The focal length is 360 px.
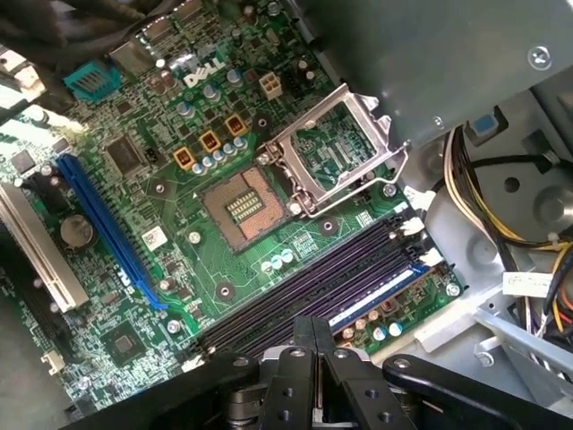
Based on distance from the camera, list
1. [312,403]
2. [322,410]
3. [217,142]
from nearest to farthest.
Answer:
[312,403] < [322,410] < [217,142]

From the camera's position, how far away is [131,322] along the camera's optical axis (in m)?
0.220

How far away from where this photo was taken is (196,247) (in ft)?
0.718

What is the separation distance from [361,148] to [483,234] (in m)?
0.097

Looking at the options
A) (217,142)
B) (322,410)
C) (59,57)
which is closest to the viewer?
(322,410)

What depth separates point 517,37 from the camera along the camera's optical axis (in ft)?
0.295

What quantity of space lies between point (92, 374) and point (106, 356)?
15 millimetres

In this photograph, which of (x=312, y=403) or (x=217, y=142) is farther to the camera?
(x=217, y=142)

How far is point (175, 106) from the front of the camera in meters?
0.218

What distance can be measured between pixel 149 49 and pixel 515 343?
264 mm

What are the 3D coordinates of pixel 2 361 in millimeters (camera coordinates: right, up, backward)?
(-164, -82, -202)

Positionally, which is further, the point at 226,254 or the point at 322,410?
the point at 226,254

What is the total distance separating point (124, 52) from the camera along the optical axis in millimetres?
193

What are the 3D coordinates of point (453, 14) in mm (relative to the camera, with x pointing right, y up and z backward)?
(50, 62, -106)

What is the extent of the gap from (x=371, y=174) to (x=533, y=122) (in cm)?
11.7

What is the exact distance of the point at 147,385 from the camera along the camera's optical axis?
0.220 m

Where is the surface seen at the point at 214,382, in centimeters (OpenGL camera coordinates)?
(-1.9, -4.3, -9.3)

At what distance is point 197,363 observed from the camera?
208 millimetres

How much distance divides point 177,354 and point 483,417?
0.165 m

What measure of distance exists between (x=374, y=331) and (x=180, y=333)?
0.119m

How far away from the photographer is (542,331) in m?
0.184

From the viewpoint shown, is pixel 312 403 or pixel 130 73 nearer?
pixel 312 403

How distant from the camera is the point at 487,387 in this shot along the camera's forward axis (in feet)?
0.302
